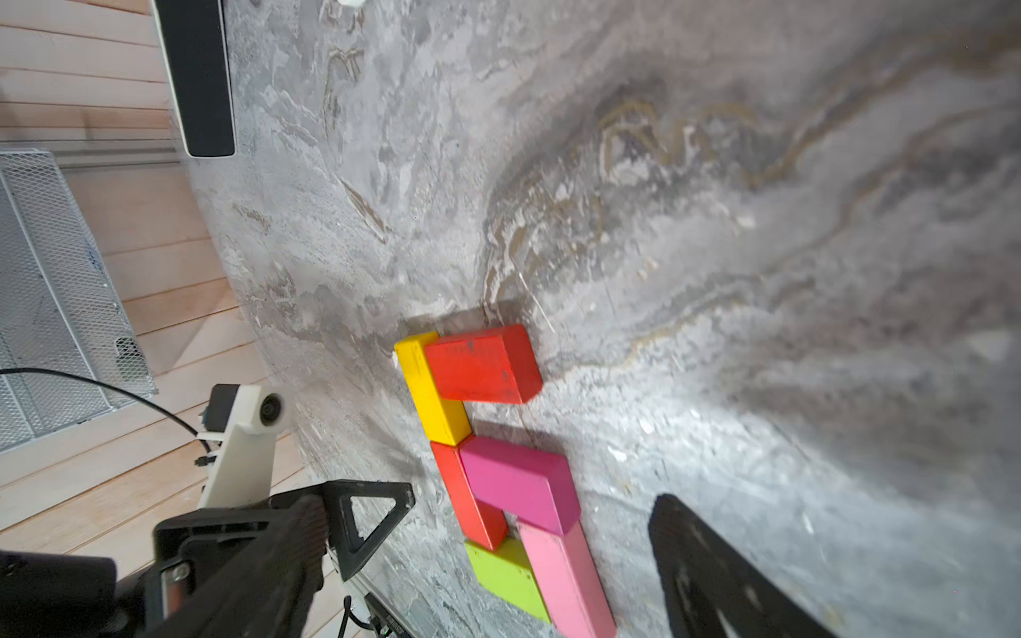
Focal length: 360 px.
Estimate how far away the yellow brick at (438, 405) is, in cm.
19.2
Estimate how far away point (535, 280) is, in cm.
14.1
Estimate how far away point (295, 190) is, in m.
0.274
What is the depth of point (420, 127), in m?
0.158
